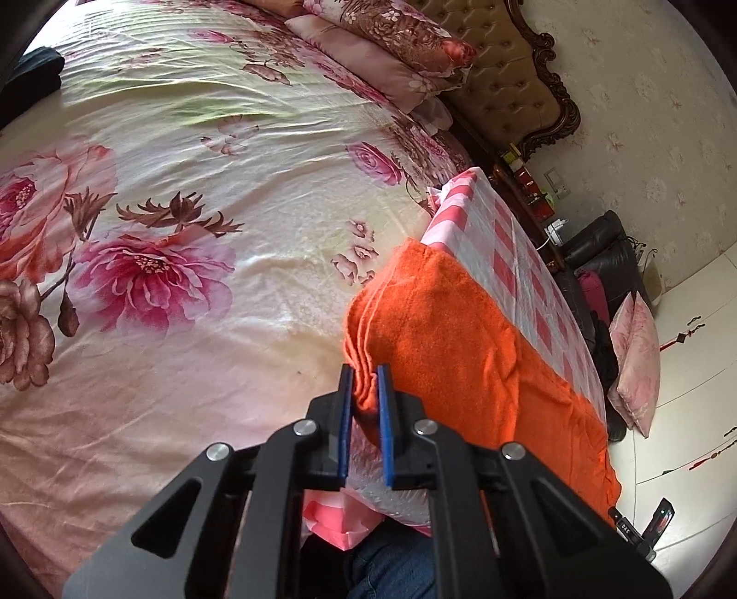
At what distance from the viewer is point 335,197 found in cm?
40.1

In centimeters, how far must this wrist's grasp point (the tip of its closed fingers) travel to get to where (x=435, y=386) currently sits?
5.5

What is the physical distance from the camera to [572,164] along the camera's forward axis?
3.740ft

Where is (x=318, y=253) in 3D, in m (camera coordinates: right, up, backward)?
(-0.058, 0.058, -0.336)

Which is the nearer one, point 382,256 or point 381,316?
point 381,316

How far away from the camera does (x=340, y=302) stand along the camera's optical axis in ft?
1.069

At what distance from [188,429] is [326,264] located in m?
0.233

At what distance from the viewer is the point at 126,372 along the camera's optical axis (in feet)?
0.499

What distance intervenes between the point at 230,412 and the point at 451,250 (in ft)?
0.796

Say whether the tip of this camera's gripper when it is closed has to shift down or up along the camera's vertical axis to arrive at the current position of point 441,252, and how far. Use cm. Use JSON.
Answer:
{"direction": "up", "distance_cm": 7.7}

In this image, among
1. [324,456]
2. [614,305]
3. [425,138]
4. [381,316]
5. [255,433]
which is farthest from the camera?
[614,305]

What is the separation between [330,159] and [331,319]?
0.289 m

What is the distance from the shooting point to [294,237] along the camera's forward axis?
324 millimetres

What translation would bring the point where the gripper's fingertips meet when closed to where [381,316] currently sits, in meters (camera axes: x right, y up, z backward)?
(0.008, 0.026, -0.038)

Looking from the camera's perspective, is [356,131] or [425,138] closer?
[356,131]

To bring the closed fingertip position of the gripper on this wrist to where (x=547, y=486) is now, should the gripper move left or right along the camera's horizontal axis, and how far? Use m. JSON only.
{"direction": "right", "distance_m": 0.046}

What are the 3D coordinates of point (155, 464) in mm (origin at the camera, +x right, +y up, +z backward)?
(-151, -116, -138)

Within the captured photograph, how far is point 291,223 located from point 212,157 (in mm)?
138

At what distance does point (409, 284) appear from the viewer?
0.197m

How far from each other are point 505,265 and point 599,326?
1021mm

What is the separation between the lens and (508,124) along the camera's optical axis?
111.7cm

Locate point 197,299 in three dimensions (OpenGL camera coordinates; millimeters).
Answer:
(-148, 2, -220)

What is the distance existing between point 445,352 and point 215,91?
513 mm

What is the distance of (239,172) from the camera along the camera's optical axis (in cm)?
30.5

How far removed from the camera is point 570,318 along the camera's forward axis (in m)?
0.579

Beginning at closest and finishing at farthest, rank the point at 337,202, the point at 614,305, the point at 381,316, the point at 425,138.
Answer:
the point at 381,316, the point at 337,202, the point at 425,138, the point at 614,305

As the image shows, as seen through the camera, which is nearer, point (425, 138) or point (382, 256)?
point (382, 256)
